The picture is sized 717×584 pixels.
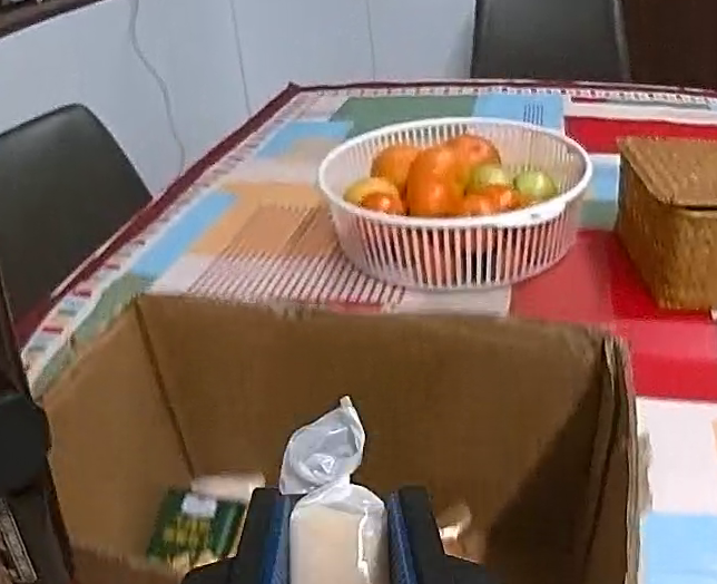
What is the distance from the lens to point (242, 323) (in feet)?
1.03

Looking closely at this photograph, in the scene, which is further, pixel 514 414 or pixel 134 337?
pixel 134 337

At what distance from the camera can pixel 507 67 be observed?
5.226ft

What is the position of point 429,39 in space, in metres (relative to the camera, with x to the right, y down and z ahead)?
(0.209, -0.737, 1.910)

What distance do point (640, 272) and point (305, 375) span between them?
373 mm

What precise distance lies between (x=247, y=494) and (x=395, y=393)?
10.8cm

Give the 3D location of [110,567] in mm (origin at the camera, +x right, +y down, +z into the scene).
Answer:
(-77, 86, 193)

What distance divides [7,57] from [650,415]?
1.25 m

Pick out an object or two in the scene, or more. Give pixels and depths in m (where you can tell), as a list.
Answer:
- small white candy [334, 548]: 0.104 m
- open cardboard box [373, 448]

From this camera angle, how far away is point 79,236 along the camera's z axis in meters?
0.95

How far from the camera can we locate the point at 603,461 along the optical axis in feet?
0.85

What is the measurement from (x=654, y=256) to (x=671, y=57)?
202.5 centimetres

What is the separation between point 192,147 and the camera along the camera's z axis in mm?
1834

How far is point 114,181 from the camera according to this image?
1015 millimetres

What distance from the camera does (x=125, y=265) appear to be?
2.182ft

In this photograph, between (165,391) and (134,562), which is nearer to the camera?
(134,562)

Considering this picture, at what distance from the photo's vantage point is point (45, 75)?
4.095 feet

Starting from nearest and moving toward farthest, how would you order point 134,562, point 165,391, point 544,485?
point 134,562 < point 544,485 < point 165,391
